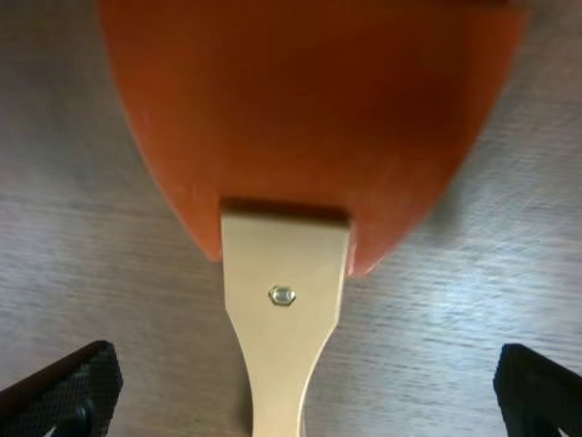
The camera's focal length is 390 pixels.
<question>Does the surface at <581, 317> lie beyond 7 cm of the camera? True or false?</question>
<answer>true</answer>
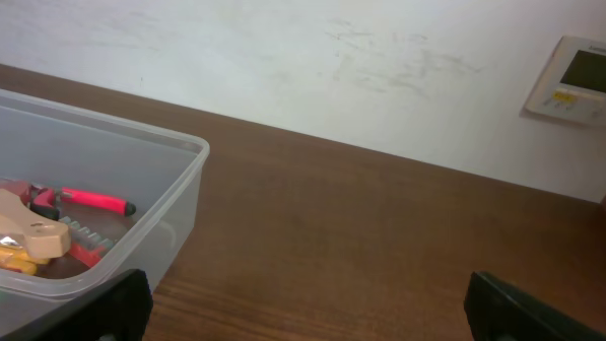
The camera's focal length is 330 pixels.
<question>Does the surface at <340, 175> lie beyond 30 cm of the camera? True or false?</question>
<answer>true</answer>
